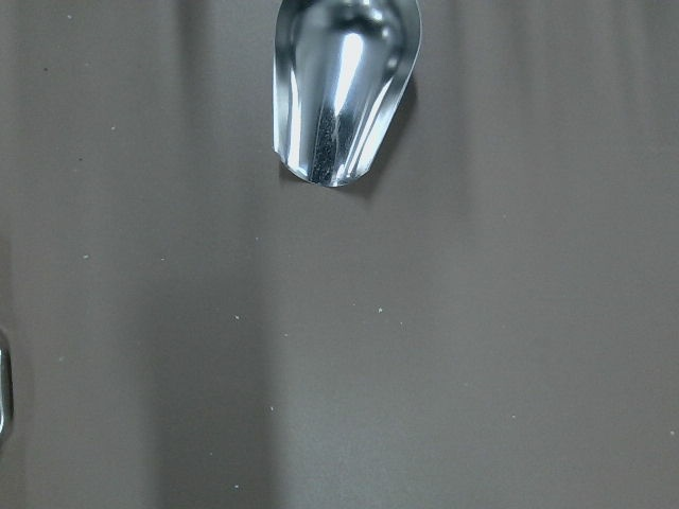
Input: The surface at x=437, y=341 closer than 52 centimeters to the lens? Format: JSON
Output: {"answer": true}
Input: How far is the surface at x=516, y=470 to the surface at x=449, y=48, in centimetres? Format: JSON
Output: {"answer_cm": 30.8}
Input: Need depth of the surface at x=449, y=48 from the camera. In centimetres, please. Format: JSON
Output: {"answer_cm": 36.0}
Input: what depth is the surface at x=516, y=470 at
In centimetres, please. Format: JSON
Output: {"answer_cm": 34.8}
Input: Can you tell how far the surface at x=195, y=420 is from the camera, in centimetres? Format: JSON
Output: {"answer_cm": 34.9}
